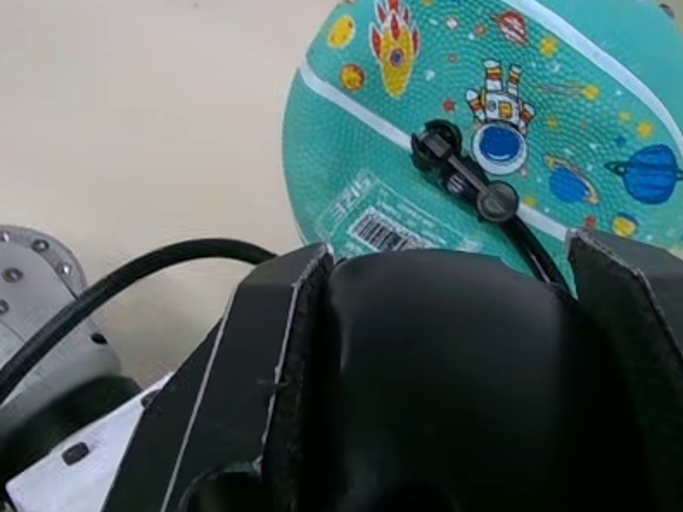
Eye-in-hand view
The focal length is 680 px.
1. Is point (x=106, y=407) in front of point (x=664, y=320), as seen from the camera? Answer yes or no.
no
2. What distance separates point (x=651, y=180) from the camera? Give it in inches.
about 8.6 inches
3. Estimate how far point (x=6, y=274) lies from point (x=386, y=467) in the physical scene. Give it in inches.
about 7.8 inches
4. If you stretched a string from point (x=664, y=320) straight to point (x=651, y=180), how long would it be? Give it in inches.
about 6.8 inches
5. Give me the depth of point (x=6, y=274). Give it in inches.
about 8.9 inches
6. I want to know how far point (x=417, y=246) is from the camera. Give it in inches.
about 9.5 inches
